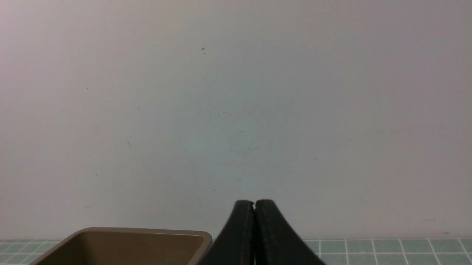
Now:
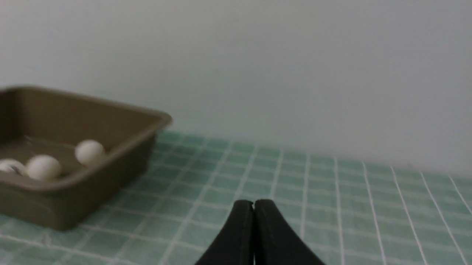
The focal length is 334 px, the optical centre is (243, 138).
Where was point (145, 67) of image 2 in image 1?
[182, 191]
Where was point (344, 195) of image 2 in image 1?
out of view
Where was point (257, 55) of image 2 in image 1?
[274, 162]
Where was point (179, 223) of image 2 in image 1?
out of view
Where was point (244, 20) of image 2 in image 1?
[256, 137]
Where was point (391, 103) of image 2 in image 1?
[406, 179]
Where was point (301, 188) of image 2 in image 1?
out of view
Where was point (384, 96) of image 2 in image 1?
[397, 175]
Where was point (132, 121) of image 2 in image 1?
[180, 246]
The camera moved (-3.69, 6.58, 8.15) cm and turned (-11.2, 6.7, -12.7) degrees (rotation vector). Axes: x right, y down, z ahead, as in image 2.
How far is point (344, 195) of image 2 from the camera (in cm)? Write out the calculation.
In image 1: out of view, so can't triangulate
Depth ~ 50.9 cm
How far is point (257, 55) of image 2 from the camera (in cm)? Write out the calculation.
In image 1: (274, 162)
Lens distortion: small
Corrected for the turn = (274, 162) rotated by (11.2, -6.7, 12.7) degrees = (236, 99)
Parallax in y = 99 - 55 = 44 px
Pixels from centre = 99 - 138 = -39 px
Depth = (focal length * move down - pixels from centre * move ahead) / parallax = (334 * 6.58 - (-39) * 8.15) / 44 = (2197.72 - (-317.85)) / 44 = 2515.57 / 44 = 57.2 cm
